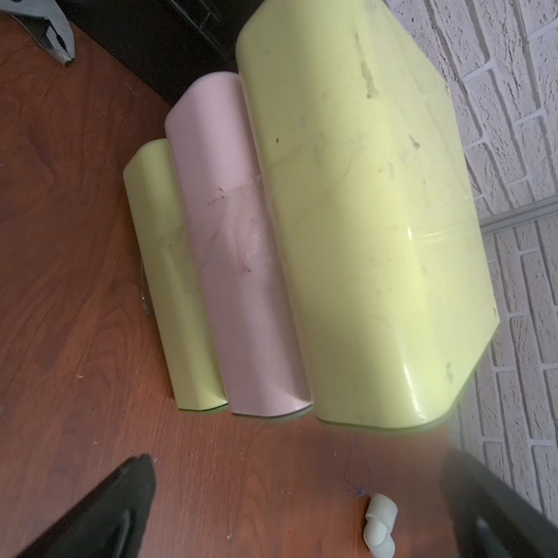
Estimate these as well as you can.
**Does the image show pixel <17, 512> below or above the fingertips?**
below

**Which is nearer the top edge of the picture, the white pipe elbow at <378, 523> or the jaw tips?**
the jaw tips

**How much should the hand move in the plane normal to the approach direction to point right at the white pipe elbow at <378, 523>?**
right: 101 mm / down: 364 mm

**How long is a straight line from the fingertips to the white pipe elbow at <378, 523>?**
approximately 415 mm

